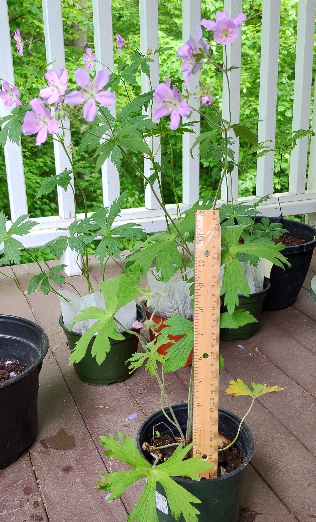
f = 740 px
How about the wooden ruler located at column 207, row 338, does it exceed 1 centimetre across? Yes
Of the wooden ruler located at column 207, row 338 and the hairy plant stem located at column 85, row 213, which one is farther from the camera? The hairy plant stem
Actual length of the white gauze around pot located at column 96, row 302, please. 11.1 centimetres
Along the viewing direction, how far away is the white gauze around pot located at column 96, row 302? 106.9 centimetres
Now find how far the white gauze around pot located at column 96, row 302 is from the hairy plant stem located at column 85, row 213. 14.1 centimetres
